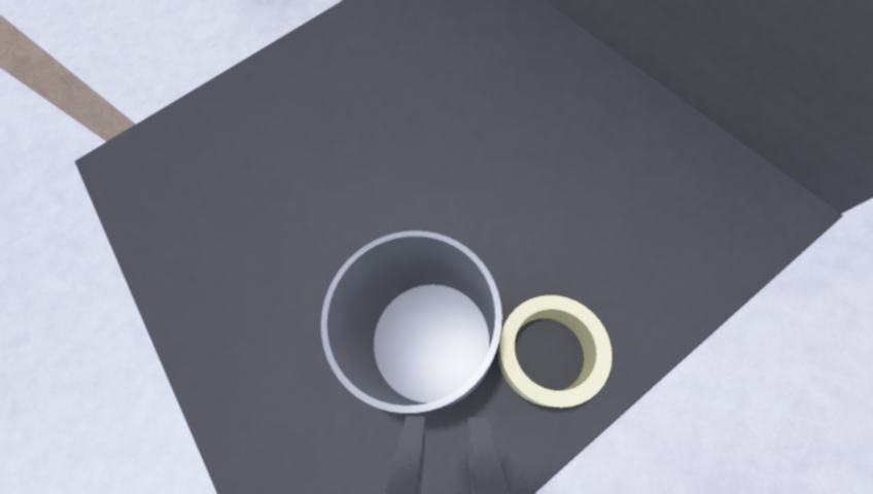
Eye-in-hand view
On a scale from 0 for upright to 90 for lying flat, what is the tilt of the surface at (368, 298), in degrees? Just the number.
1
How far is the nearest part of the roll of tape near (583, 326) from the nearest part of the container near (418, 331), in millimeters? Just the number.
4
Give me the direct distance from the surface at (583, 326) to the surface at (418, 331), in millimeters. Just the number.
172
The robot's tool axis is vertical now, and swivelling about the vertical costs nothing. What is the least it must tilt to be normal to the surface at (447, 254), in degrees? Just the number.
90
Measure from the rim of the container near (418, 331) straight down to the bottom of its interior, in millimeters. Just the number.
141
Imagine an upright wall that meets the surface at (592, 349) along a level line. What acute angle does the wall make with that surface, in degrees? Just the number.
1
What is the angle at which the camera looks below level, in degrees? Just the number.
68
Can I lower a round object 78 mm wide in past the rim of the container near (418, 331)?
yes
